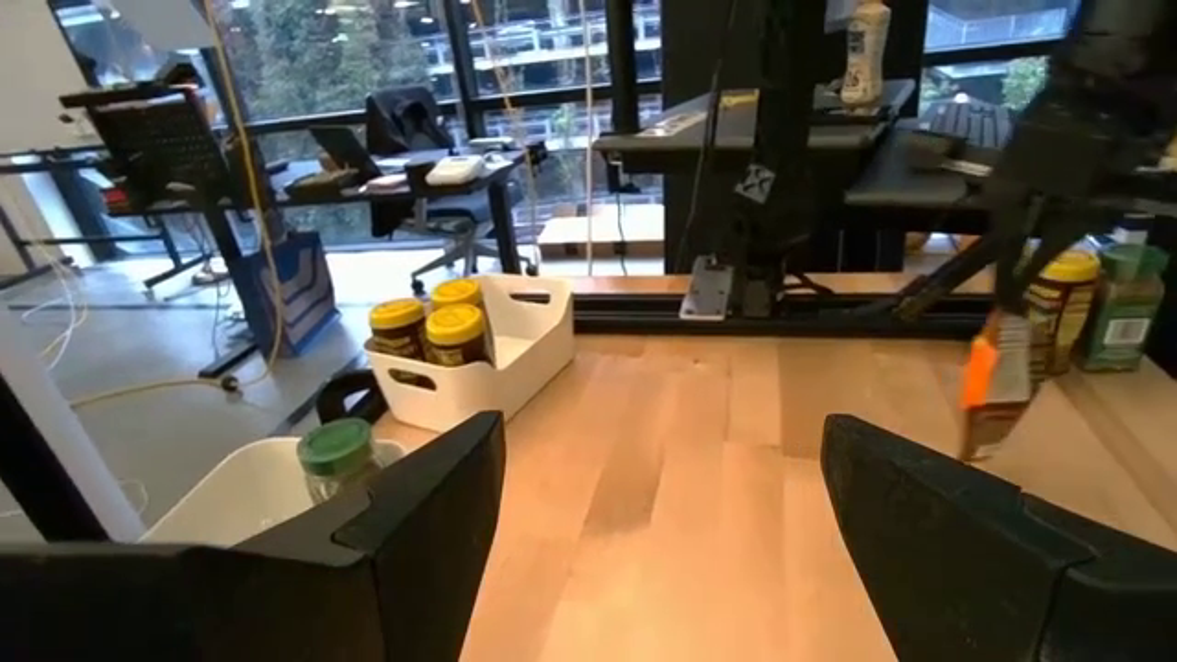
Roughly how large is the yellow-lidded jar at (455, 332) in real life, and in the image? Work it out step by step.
Real size: about 5.4 cm
Edges: (453, 304), (459, 364)
Apparent size = sqrt((459 - 453)^2 + (364 - 304)^2) = 60 px
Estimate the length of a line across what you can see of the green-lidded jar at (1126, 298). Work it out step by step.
Real size: about 11.0 cm
Edges: (1109, 370), (1139, 245)
Apparent size = sqrt((1139 - 1109)^2 + (370 - 245)^2) = 129 px
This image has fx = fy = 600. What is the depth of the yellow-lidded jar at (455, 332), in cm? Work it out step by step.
Depth = focal length * real size / apparent size = 600 * 5.4 / 60 = 54.0 cm
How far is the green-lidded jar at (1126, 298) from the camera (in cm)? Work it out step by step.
Depth = focal length * real size / apparent size = 600 * 11.0 / 129 = 51.2 cm
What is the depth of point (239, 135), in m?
1.986
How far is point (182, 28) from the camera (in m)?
2.966
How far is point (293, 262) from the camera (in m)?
2.690
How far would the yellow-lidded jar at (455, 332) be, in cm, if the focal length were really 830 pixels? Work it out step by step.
Depth = focal length * real size / apparent size = 830 * 5.4 / 60 = 74.7 cm
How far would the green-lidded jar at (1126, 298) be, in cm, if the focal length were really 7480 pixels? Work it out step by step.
Depth = focal length * real size / apparent size = 7480 * 11.0 / 129 = 637.8 cm
